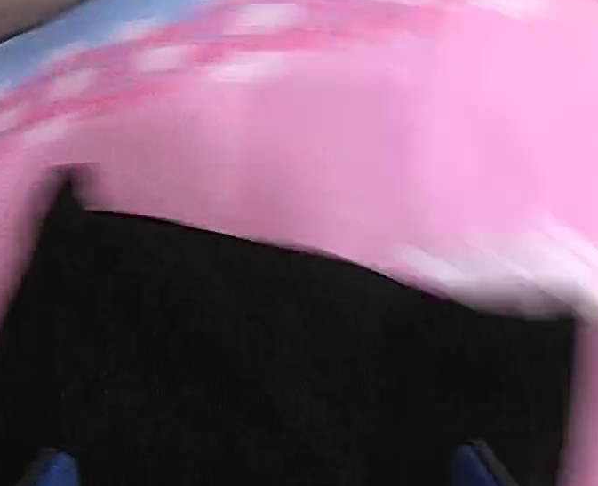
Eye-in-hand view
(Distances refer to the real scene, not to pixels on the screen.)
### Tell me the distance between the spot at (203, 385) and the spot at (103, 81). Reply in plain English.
I get 26.3 centimeters.

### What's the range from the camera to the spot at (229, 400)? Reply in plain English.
That's 21.1 centimeters.

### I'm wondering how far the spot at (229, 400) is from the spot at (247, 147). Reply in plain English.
~13.0 centimeters

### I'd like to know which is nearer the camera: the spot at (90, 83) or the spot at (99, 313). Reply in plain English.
Pretty sure it's the spot at (99, 313).

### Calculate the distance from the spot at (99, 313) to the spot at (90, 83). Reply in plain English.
I'd say 21.3 centimeters.

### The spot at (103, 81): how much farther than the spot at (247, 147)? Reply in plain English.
My estimate is 10.0 centimeters.

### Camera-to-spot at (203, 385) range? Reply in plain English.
The camera is 21.8 centimeters from the spot at (203, 385).

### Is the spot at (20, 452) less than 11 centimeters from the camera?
no

